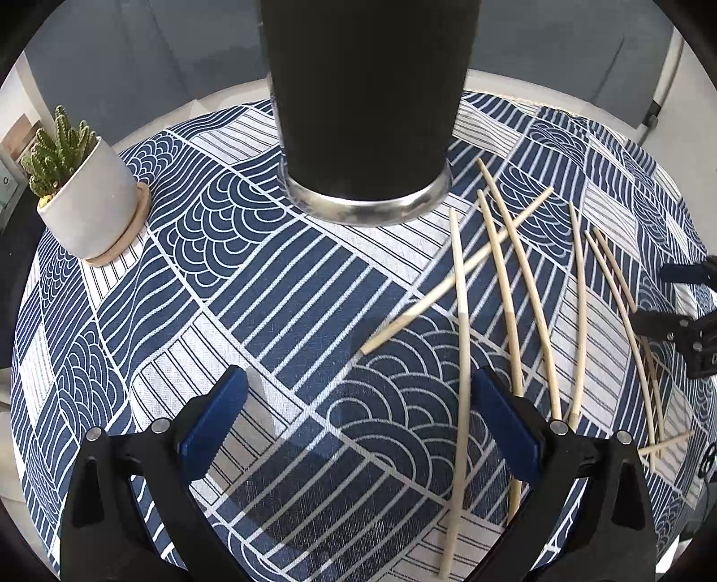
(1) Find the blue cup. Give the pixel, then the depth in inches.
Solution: No blue cup visible
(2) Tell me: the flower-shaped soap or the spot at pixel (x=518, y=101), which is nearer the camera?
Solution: Can't see any flower-shaped soap
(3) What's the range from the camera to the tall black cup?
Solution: About 3.8 in
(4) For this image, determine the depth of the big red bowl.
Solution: Not visible
